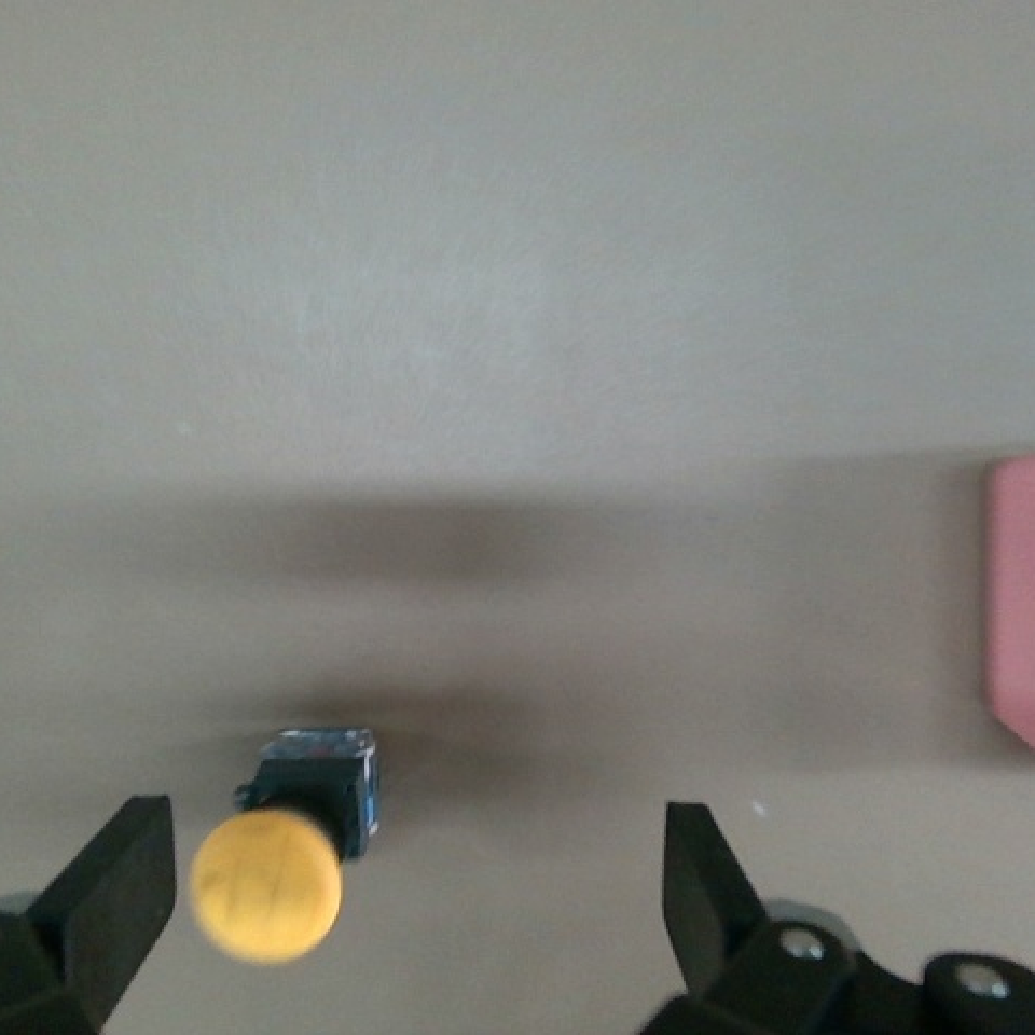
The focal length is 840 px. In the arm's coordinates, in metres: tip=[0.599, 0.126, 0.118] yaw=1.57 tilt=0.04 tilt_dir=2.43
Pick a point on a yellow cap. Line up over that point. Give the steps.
Yellow cap: at (268, 874)
Where the gripper would land: (437, 666)
Gap right in the picture: about -0.041 m
Gap up in the picture: about -0.031 m
Picture right, in the arm's axes = (cos(yaw), sin(yaw)) = (cos(1.57), sin(1.57)) = (0.001, 1.000)
Picture up, in the arm's axes = (-sin(yaw), cos(yaw)) = (-1.000, 0.001)
Move = gap right * picture right + gap up * picture up = -0.041 * (0.001, 1.000) + (-0.031) * (-1.000, 0.001) = (0.031, -0.041) m
Target = tip + move = (0.599, 0.126) + (0.031, -0.041) = (0.630, 0.085) m
Length of the move = sqrt(0.031^2 + (-0.041)^2) = 0.051 m
Lined up before the move (within 0.02 m)? 0.051 >= 0.02, so no
